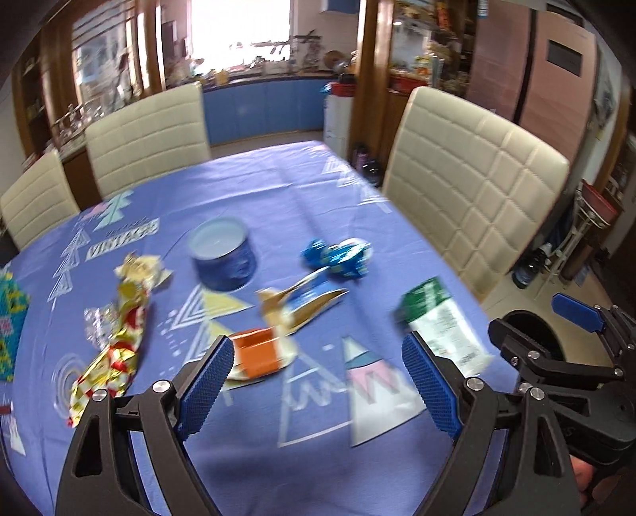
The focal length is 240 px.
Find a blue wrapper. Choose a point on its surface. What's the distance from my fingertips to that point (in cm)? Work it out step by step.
Where the fingertips would meet: at (317, 333), depth ≈ 13.1 cm
Blue wrapper: at (348, 258), depth ≈ 25.8 cm
Forward = object depth − fingertip depth = 25.8 − 13.1 = 12.7 cm
Right of the fingertips ≈ 3.2 cm
Down from the fingertips ≈ -4.6 cm
Distance = √(forward² + right² + down²) = √(12.7² + 3.2² + (-4.6)²) = 13.9 cm
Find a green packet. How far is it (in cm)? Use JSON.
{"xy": [427, 307], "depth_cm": 21.8}
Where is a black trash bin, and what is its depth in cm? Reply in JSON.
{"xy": [520, 319], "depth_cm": 33.8}
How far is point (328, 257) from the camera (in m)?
0.27
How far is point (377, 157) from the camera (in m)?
1.74
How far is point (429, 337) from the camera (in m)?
0.20
